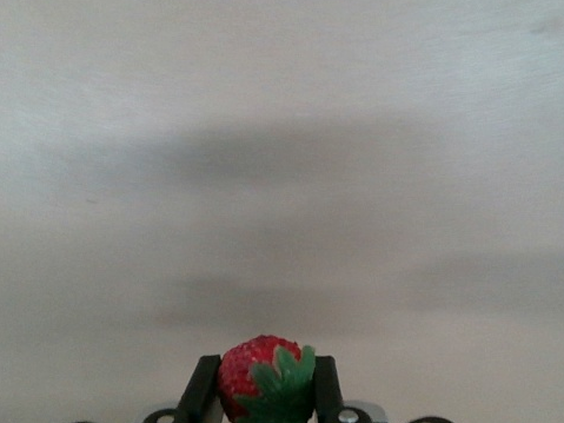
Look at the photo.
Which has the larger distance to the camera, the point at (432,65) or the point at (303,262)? the point at (303,262)
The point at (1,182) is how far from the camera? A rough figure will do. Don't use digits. eleven inches
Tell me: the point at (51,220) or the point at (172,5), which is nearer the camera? the point at (172,5)
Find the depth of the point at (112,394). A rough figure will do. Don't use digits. twelve inches
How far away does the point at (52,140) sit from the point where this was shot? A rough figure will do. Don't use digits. ten inches
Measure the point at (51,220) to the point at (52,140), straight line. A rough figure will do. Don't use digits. two inches
